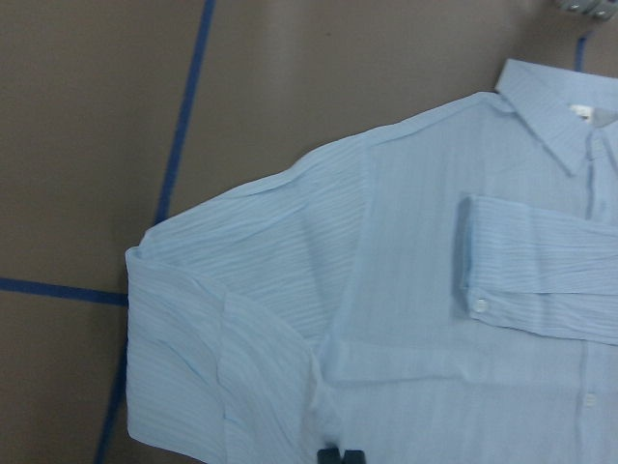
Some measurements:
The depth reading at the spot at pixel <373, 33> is 459 millimetres.
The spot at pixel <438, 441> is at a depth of 392 millimetres.
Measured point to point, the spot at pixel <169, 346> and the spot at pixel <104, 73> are 251 millimetres apart.
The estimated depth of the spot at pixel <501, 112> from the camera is 463 millimetres.
